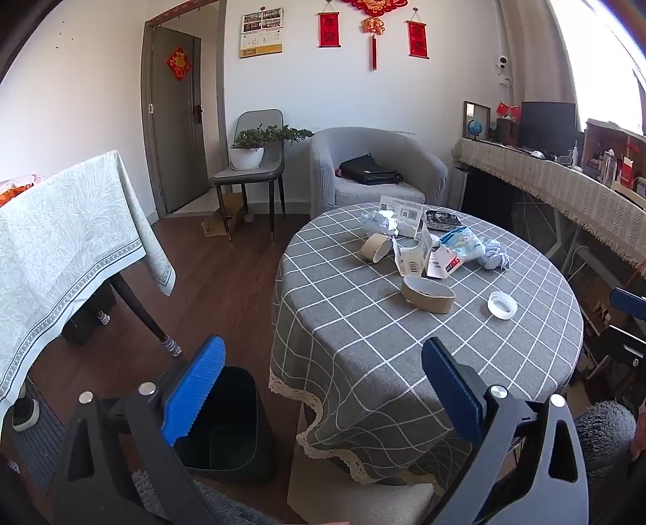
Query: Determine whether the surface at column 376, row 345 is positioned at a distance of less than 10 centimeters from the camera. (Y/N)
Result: N.
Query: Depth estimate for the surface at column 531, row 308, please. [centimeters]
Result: Approx. 23.2 centimeters.
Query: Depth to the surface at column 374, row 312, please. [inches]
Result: Approx. 9.7 inches.
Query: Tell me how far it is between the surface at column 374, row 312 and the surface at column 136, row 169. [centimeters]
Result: Approx. 236.2 centimeters.
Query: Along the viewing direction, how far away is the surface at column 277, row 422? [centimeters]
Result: Approx. 60.1 centimeters.
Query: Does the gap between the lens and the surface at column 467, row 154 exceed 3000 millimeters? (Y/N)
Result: N.
